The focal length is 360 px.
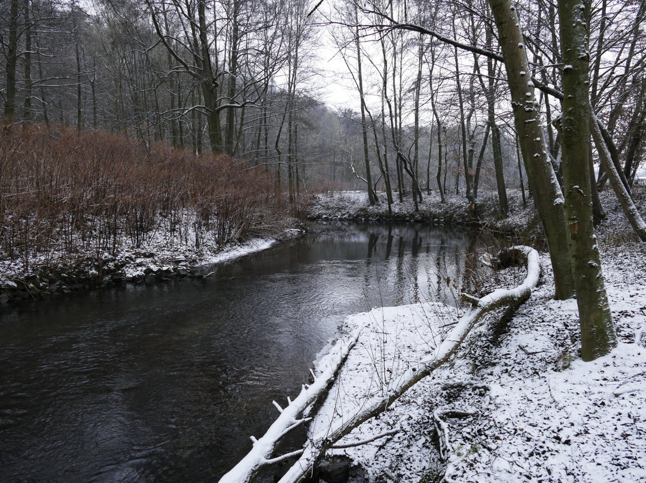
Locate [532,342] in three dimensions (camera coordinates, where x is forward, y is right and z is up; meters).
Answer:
(3.65, 2.11, -1.02)

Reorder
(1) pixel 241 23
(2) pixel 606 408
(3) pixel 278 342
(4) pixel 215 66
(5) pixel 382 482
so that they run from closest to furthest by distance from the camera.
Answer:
1. (2) pixel 606 408
2. (5) pixel 382 482
3. (3) pixel 278 342
4. (1) pixel 241 23
5. (4) pixel 215 66

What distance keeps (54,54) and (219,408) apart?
18450 millimetres

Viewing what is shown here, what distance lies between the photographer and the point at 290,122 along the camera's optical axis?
25609 millimetres

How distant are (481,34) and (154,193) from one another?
34.7 ft

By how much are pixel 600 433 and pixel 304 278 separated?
920cm

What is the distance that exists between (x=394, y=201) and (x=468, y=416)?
2794 cm

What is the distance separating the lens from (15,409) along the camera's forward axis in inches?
176

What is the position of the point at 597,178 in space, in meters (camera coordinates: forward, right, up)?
(14.26, 10.82, 2.48)

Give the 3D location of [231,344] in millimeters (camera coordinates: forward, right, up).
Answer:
(6434, -1620, -1822)

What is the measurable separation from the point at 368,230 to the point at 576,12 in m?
21.1

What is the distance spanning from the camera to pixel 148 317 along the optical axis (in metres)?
7.69

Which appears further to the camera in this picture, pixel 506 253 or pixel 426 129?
pixel 426 129

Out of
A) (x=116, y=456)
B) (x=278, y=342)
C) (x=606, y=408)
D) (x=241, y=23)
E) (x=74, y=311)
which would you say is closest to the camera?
(x=606, y=408)

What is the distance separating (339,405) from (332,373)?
372 mm

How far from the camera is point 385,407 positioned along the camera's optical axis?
3520mm

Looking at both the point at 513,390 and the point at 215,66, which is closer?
the point at 513,390

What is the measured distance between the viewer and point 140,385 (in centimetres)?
508

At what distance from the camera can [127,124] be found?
20844 millimetres

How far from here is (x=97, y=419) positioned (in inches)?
170

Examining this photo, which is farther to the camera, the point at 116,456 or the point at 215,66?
the point at 215,66

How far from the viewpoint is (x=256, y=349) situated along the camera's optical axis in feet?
20.4

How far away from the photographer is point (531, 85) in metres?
4.04
